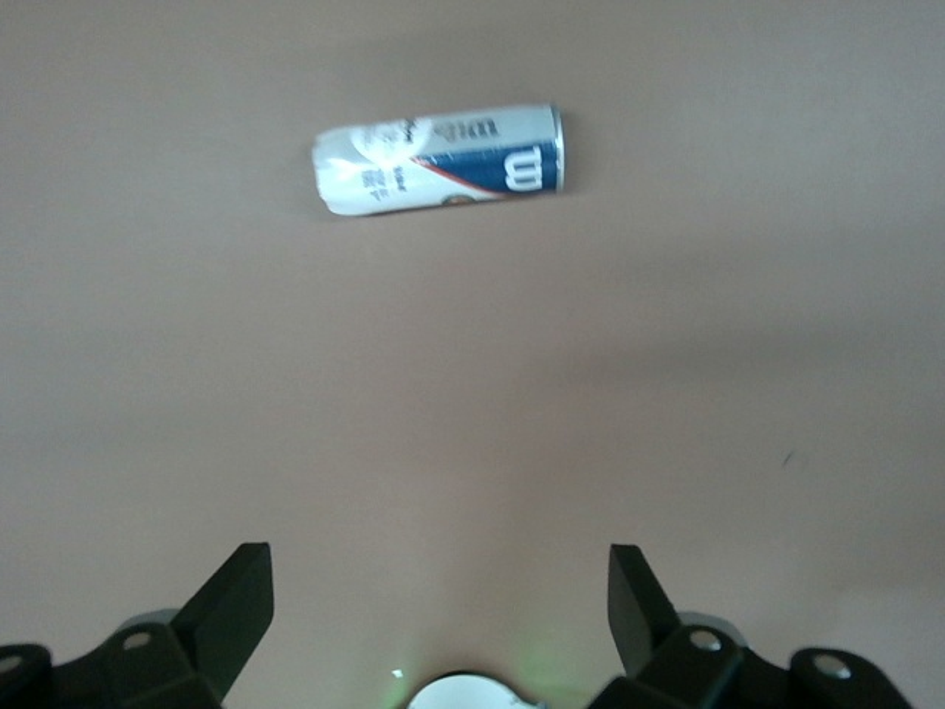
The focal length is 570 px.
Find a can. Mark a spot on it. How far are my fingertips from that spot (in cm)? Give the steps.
Where the fingertips would meet: pixel (441, 577), depth ~ 16.4 cm
Can: pixel (490, 154), depth ~ 47.2 cm
Forward = object depth - fingertip depth = 47.2 - 16.4 = 30.8 cm
Right of the fingertips ~ 2.2 cm
Down from the fingertips ~ -23.3 cm
Distance = sqrt(forward**2 + right**2 + down**2) = sqrt(30.8**2 + 2.2**2 + (-23.3)**2) = 38.7 cm
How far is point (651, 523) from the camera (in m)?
0.64
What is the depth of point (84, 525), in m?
0.65
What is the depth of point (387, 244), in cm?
56.5
